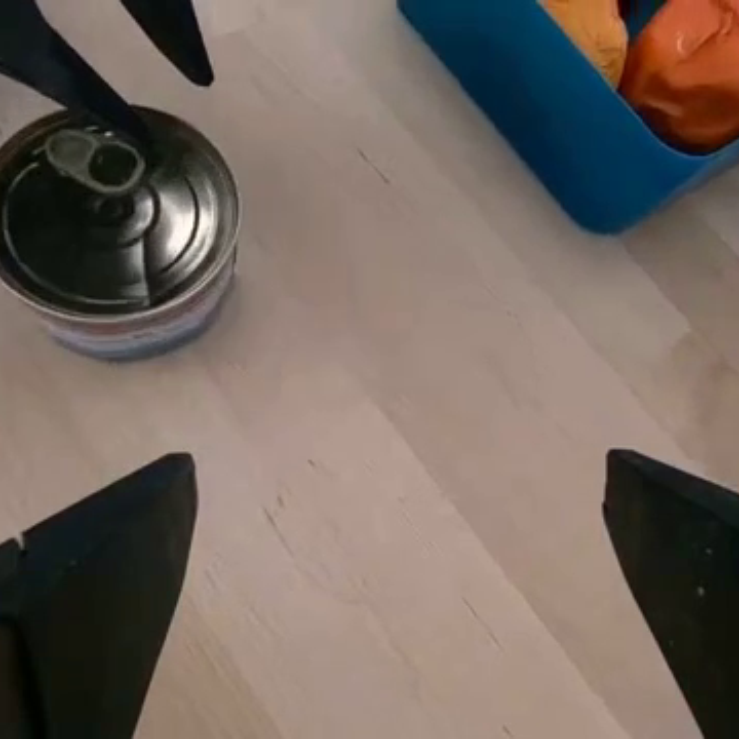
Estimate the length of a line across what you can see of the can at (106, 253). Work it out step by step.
Actual span ~ 7.8 cm
Endpoints: (106, 130), (106, 358)
Span in the image = 358 - 130 = 228 px
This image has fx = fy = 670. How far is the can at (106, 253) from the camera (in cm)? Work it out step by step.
Depth = focal length * actual span / span in the image = 670 * 7.8 / 228 = 22.9 cm
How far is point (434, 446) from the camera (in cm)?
25.4
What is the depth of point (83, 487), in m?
0.230
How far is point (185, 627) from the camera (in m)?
0.218
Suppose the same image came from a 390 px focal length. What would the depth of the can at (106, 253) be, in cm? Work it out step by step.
Depth = focal length * actual span / span in the image = 390 * 7.8 / 228 = 13.3 cm
